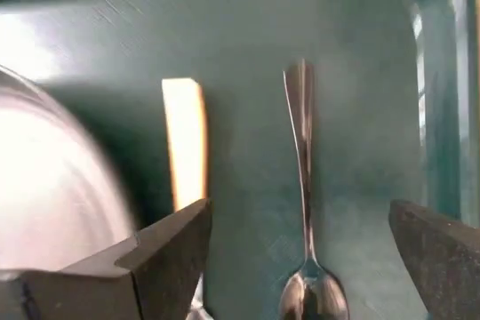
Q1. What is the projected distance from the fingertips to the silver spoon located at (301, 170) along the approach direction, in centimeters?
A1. 5.1 cm or so.

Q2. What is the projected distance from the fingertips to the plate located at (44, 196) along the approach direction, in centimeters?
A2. 6.5 cm or so.

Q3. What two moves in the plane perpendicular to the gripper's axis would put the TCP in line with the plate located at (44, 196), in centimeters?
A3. The gripper should go 15.8 cm left and 2.6 cm down.

